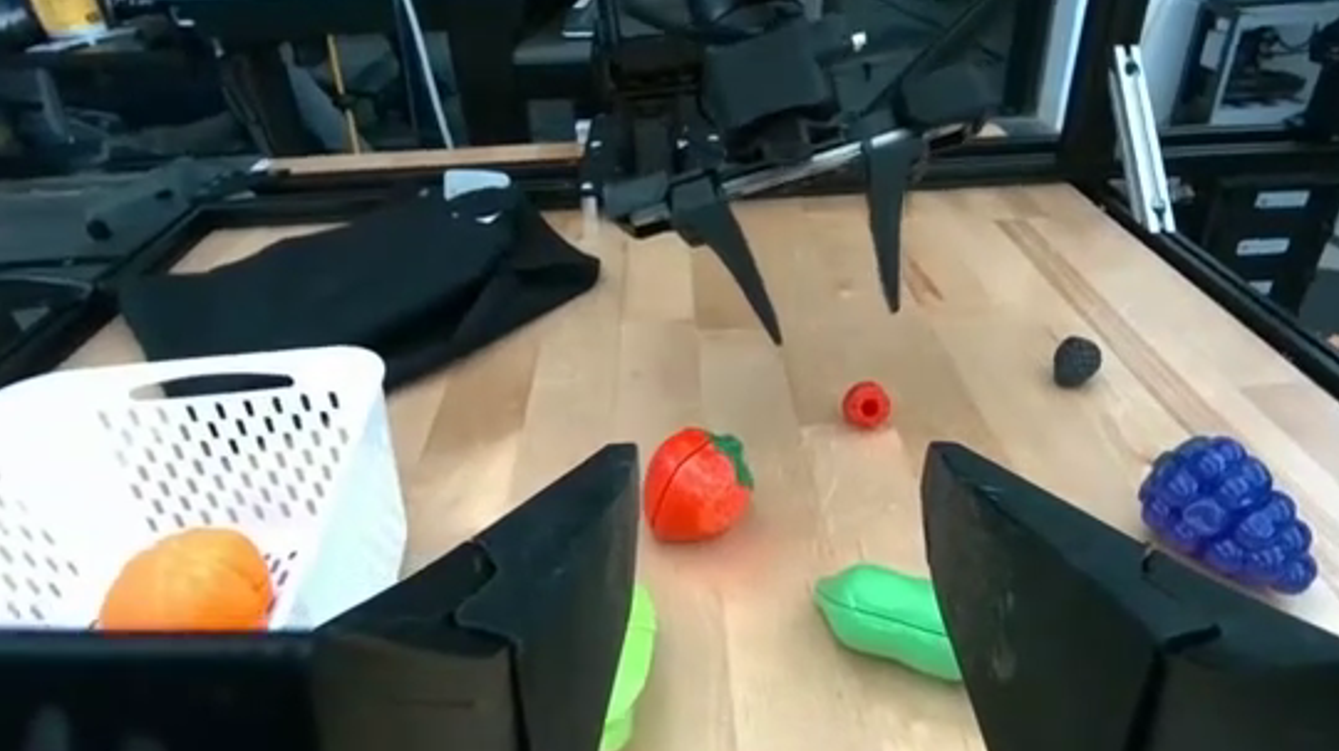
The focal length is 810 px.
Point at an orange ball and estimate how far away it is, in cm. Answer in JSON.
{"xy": [194, 588], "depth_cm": 27.2}
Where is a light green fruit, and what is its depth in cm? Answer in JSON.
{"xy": [879, 606], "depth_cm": 27.9}
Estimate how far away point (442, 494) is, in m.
0.371
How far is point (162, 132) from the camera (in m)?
2.779
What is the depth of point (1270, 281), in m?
0.735
